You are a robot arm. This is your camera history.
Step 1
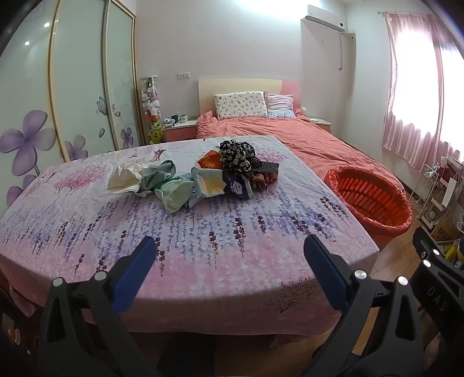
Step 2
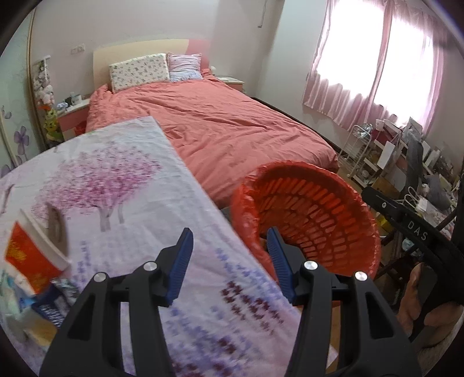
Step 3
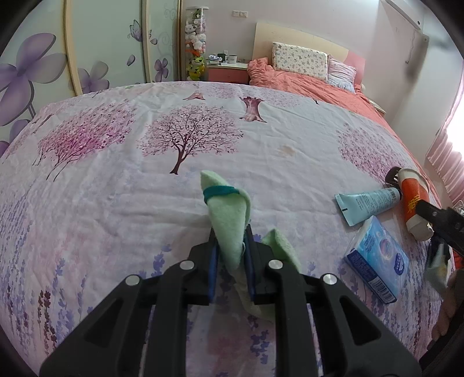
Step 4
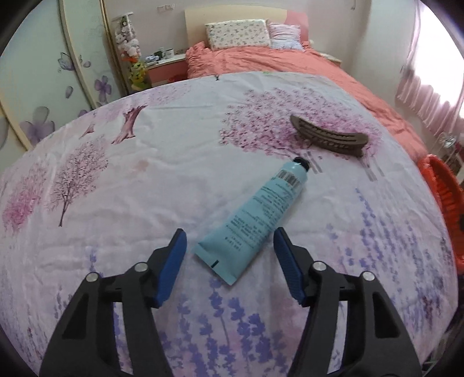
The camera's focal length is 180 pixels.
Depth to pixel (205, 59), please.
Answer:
I'd estimate 114.0 centimeters.
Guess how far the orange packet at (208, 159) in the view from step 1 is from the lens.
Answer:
Somewhere near 35.7 centimeters.
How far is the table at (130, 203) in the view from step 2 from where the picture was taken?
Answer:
That's 20.6 centimeters.
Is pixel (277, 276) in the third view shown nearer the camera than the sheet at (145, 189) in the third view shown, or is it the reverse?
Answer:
Closer: pixel (277, 276) in the third view shown
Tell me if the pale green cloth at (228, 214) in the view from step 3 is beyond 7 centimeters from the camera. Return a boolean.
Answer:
True
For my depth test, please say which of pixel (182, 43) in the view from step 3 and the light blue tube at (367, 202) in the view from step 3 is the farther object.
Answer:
That would be pixel (182, 43) in the view from step 3.
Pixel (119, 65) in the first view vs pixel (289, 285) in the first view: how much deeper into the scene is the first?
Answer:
That's about 114.9 centimeters.
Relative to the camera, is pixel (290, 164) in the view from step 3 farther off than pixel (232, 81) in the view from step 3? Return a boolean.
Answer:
False
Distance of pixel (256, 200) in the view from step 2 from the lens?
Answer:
Its depth is about 27.3 centimeters.
